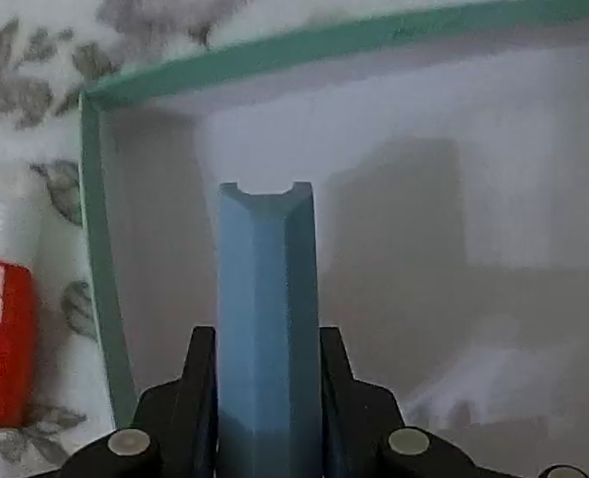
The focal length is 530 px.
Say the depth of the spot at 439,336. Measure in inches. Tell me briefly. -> Estimated at 5.9 in.
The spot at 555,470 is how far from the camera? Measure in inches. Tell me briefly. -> Close to 2.8 in.
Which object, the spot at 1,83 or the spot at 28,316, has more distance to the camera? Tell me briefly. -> That's the spot at 1,83.
